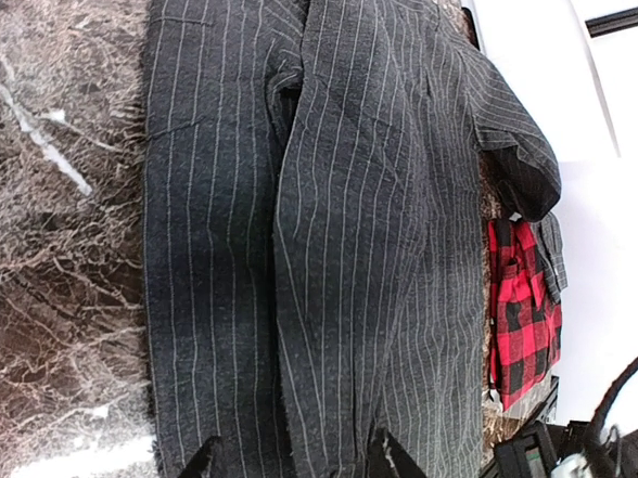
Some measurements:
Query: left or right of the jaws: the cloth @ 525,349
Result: Right, I think.
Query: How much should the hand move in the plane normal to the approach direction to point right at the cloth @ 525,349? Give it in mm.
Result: Go 284 mm right and 176 mm down.
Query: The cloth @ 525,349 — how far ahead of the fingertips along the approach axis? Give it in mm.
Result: Something like 243 mm.
